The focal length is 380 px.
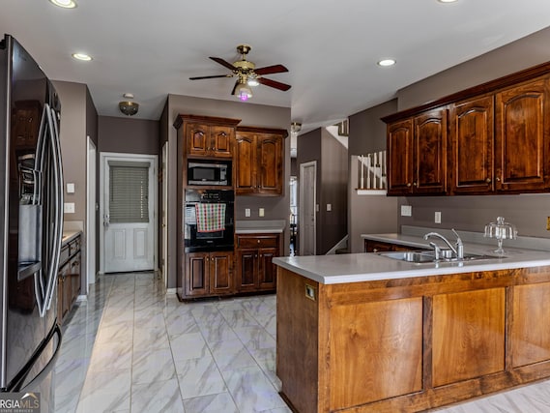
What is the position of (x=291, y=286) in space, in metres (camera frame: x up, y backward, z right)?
(-0.49, -2.36, 0.10)

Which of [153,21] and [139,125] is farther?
[139,125]

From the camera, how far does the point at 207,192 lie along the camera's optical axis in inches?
192

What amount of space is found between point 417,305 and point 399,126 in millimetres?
2578

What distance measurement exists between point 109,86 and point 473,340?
15.6 ft

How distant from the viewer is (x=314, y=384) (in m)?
2.05

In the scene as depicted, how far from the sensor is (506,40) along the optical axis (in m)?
3.31

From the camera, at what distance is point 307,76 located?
14.6 feet

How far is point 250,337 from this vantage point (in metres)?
3.59

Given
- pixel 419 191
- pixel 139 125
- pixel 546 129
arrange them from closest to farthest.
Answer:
pixel 546 129 → pixel 419 191 → pixel 139 125

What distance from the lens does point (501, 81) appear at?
121 inches

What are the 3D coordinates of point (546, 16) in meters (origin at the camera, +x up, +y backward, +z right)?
(1.46, -2.89, 2.10)

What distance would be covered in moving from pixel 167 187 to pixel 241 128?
4.23 ft

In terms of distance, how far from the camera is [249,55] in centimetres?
379

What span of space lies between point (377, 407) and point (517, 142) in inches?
89.8

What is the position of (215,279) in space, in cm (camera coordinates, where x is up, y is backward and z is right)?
(-92, -491, -76)

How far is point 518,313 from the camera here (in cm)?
252

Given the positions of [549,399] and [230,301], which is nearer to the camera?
[549,399]

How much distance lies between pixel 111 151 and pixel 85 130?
5.44 ft

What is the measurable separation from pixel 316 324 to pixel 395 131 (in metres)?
2.95

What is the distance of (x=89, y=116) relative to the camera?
17.2ft

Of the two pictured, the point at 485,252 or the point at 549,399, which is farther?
the point at 485,252

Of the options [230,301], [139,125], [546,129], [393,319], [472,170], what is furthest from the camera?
[139,125]
